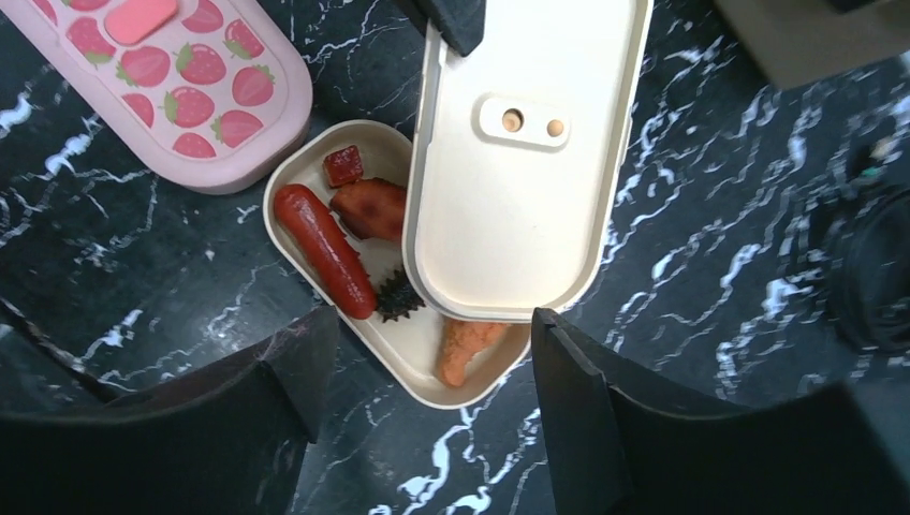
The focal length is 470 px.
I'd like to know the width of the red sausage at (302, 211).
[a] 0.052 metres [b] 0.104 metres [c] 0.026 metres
c

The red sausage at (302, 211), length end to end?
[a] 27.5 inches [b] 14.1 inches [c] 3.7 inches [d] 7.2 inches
c

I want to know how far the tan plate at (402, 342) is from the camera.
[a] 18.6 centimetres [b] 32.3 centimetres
b

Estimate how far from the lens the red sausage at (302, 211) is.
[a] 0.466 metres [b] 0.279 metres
b

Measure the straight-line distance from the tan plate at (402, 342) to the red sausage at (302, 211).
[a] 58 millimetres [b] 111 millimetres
b

